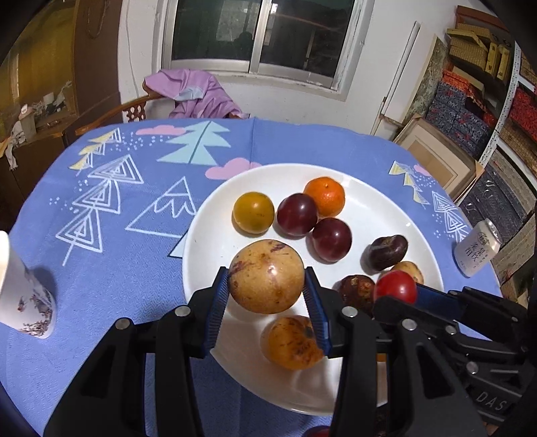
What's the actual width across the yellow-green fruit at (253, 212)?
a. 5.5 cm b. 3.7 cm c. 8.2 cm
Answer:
b
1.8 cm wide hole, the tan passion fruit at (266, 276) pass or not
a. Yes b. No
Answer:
b
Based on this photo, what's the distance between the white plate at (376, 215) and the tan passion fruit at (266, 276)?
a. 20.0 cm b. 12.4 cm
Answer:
a
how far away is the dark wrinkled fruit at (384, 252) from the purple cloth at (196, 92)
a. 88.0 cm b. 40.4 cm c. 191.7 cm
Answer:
a
